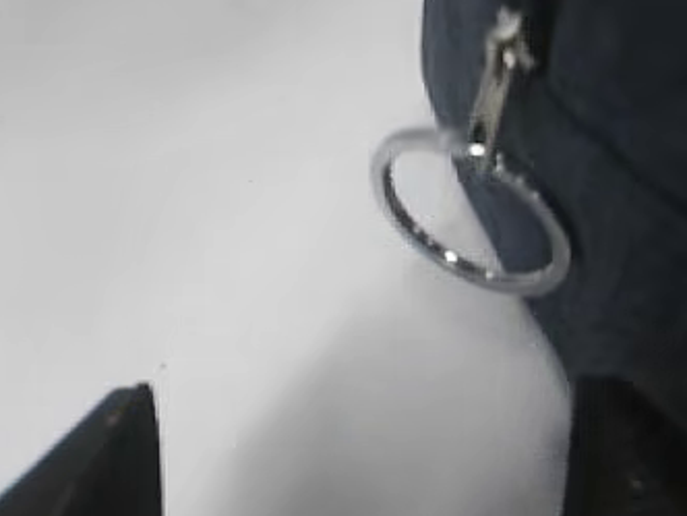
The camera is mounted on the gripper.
Please tell me the depth of point (30,7) as seen from the camera.
A: 6.4 in B: 9.5 in C: 2.9 in D: 4.3 in
Answer: B: 9.5 in
Point (85,121): less than 6 in from camera?
A: No B: Yes
Answer: A: No
Does point (67,83) sit beyond the 20 in mark from the camera?
A: No B: Yes
Answer: A: No
Depth reading at point (609,127)?
A: 3.8 in B: 1.2 in C: 2.1 in D: 6.9 in
Answer: A: 3.8 in
Work out how far point (652,309) is from the camera's viewpoint.
A: 4.5 in B: 9.6 in
Answer: A: 4.5 in
Give the depth of point (650,228) relative to the camera.
A: 1.0 in B: 4.1 in C: 1.6 in D: 2.6 in
Answer: B: 4.1 in
